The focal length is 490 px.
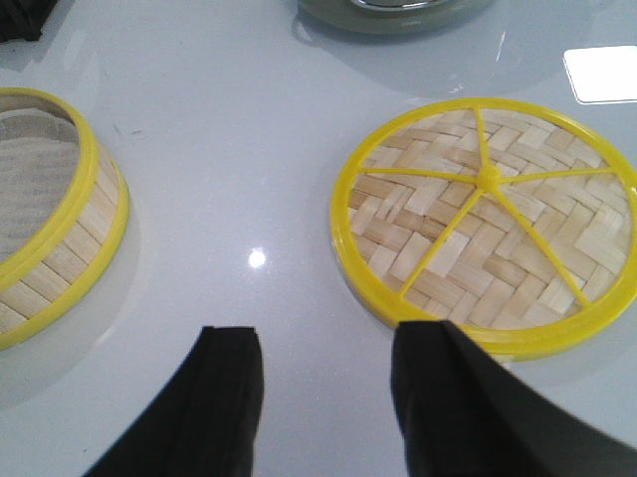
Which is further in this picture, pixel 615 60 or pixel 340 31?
pixel 340 31

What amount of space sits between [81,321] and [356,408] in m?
0.209

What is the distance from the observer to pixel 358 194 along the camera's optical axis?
36.8 cm

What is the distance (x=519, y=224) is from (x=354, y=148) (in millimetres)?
158

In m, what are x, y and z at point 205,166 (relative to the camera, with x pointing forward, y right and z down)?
(0.434, -0.097, -0.054)

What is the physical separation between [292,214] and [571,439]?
33.2cm

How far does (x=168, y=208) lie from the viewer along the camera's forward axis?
0.411 m

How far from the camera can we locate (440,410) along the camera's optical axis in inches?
3.19

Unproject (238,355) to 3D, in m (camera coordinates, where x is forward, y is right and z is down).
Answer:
(0.096, -0.015, 0.025)

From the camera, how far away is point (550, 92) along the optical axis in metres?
0.434

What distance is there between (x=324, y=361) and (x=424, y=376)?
0.241m

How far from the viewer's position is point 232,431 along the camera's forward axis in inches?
2.97

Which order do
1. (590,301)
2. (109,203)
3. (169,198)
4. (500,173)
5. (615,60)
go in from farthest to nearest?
(615,60), (169,198), (109,203), (500,173), (590,301)

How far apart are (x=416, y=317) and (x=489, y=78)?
0.851 ft

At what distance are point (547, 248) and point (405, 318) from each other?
3.96 inches

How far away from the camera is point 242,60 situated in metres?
0.512

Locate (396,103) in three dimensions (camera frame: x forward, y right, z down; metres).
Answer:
(0.450, 0.075, -0.113)

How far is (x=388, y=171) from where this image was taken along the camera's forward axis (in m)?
0.370

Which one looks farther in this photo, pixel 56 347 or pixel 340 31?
pixel 340 31

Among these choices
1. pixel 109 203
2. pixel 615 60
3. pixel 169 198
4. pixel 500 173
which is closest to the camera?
pixel 500 173

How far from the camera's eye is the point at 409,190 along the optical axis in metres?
0.352

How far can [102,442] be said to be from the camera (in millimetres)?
311

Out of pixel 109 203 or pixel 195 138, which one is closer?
pixel 109 203
